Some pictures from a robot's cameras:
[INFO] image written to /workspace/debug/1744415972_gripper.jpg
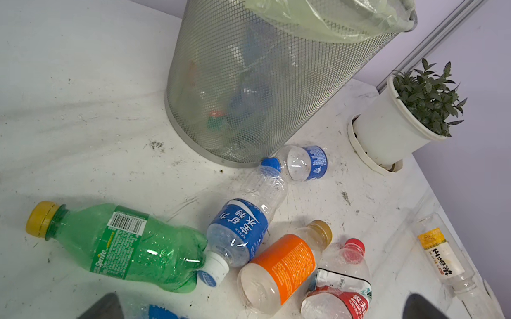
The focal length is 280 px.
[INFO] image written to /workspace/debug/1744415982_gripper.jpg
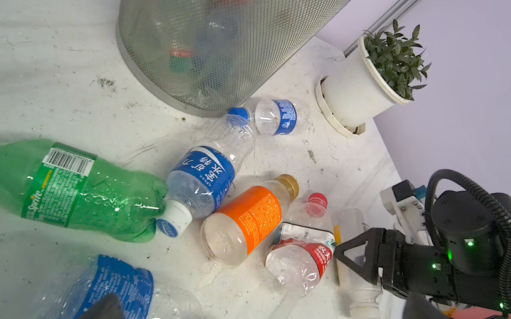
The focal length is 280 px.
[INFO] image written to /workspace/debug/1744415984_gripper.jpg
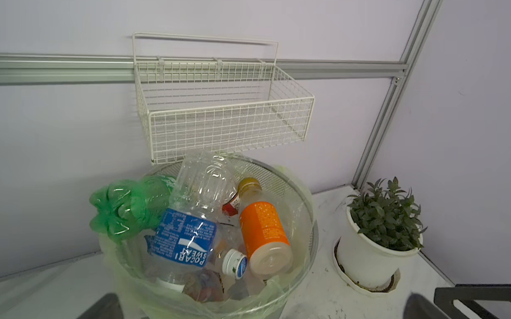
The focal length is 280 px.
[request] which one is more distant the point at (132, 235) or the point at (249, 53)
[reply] point at (249, 53)
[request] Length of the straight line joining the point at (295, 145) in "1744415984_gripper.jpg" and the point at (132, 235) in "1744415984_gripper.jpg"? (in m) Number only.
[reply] 0.522
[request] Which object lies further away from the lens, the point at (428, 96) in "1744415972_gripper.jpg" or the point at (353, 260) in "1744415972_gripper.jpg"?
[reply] point at (428, 96) in "1744415972_gripper.jpg"
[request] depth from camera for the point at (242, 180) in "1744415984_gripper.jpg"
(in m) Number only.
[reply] 0.485
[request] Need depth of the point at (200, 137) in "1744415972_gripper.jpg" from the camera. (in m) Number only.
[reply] 0.407
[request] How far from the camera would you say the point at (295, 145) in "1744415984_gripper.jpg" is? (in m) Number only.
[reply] 0.761
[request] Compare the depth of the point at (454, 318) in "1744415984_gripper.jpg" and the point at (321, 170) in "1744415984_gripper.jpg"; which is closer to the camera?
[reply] point at (454, 318) in "1744415984_gripper.jpg"
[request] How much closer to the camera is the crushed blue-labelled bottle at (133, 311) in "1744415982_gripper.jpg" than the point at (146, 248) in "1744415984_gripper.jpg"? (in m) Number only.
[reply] 0.117
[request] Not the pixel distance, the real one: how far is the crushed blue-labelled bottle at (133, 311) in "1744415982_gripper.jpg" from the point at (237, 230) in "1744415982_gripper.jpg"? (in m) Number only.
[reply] 0.110
